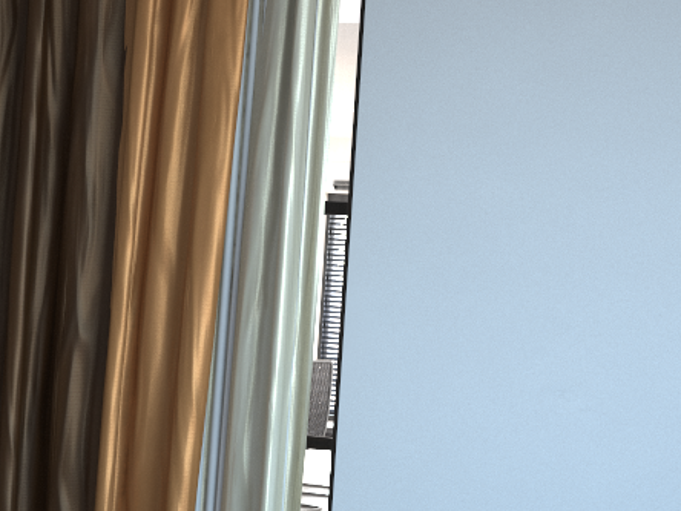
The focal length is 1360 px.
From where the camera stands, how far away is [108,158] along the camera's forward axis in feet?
9.18

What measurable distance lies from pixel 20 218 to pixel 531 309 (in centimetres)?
104

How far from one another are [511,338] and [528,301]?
8cm

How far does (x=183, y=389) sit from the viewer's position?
2.66 meters

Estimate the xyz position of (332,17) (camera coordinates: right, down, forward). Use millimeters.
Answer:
(-16, -471, 2705)

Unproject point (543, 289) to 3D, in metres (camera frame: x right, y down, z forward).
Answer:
(0.39, 0.07, 2.62)

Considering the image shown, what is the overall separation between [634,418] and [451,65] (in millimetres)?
774

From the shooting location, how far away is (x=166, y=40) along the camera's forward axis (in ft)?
9.15

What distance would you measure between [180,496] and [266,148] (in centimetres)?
70

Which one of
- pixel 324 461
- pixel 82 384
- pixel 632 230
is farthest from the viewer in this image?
pixel 324 461

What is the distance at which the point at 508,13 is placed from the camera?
2667 millimetres

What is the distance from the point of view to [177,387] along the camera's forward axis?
2673 millimetres

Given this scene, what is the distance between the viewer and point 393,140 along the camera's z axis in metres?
2.72

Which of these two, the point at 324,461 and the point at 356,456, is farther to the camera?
the point at 324,461

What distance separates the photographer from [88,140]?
2785mm

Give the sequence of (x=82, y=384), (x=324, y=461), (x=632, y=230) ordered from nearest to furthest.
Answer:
1. (x=632, y=230)
2. (x=82, y=384)
3. (x=324, y=461)

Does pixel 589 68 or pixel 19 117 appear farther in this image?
pixel 19 117

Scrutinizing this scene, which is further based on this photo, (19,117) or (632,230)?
(19,117)

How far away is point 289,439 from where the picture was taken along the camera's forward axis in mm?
2688

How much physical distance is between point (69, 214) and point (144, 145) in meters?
0.21

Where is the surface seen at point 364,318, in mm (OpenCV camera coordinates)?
(48, 126, 2718)

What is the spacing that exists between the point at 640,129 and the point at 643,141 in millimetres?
24

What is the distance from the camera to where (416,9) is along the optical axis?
2.72m
